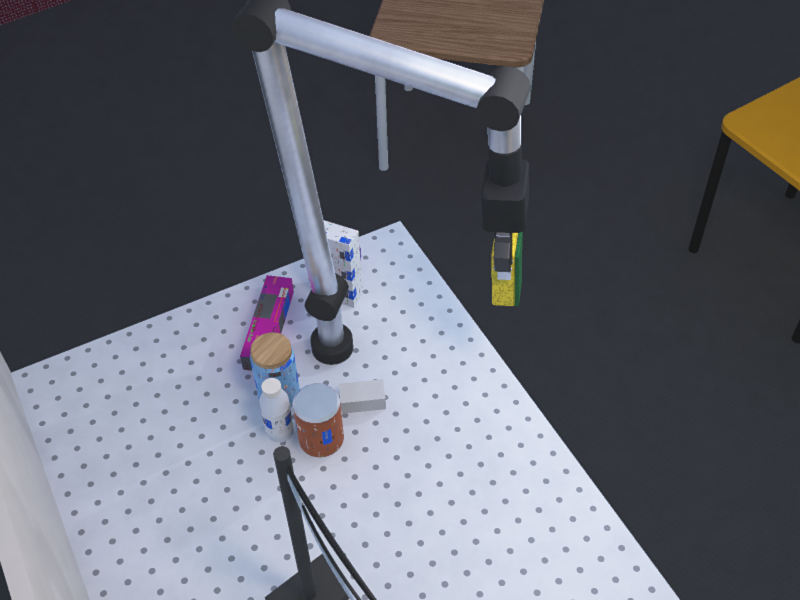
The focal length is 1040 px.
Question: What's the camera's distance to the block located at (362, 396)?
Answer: 1.71 m

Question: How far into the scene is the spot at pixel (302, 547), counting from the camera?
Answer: 1.38 m

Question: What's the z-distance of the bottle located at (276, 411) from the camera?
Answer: 1.63 m

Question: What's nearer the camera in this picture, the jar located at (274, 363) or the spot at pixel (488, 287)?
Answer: the jar located at (274, 363)

